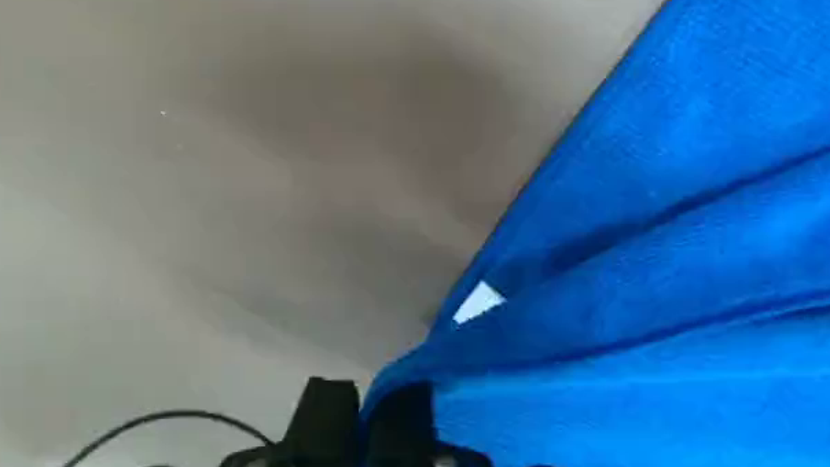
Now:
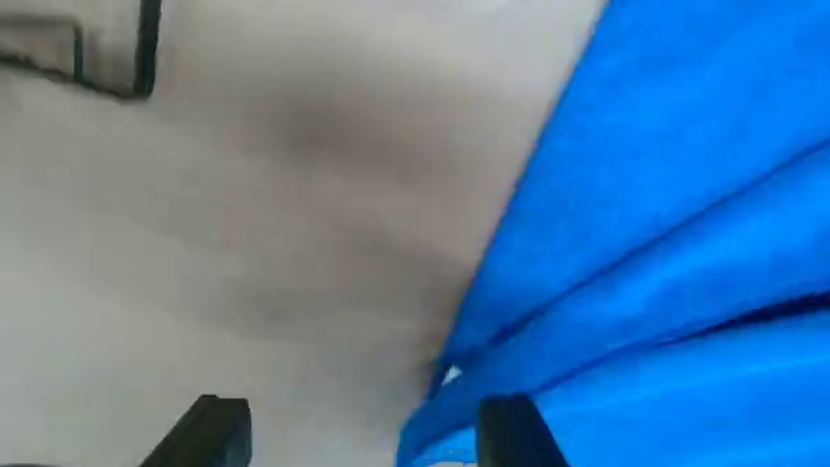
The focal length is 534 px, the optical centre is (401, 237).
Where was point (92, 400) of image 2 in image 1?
out of view
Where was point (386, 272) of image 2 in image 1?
[421, 130]
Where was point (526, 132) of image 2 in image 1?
out of view
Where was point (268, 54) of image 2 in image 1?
out of view
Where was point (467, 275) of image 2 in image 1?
[536, 155]
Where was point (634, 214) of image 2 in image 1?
[808, 104]
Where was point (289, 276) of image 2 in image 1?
[280, 112]
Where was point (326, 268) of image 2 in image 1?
[336, 108]
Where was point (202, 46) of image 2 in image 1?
out of view
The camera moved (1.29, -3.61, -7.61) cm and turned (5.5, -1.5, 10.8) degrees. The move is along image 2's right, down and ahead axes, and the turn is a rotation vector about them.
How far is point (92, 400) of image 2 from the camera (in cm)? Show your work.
Same point in image 1: out of view, so can't triangulate
Depth by eye ≈ 30.0 cm
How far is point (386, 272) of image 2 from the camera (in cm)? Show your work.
Same point in image 1: (421, 130)
Lens distortion: small
Without the rotation = (421, 130) rotated by (-5.5, 1.5, -10.8) degrees = (419, 179)
Shift in y = 179 − 272 = -93 px
Pixels from centre = 179 − 237 = -58 px
Depth = (focal length × move down − pixels from centre × move ahead) ÷ shift = (534 × (-3.61) − (-58) × (-7.61)) ÷ (-93) = (-1927.74 − 441.38) ÷ (-93) = -2369.12 ÷ (-93) = 25.5 cm
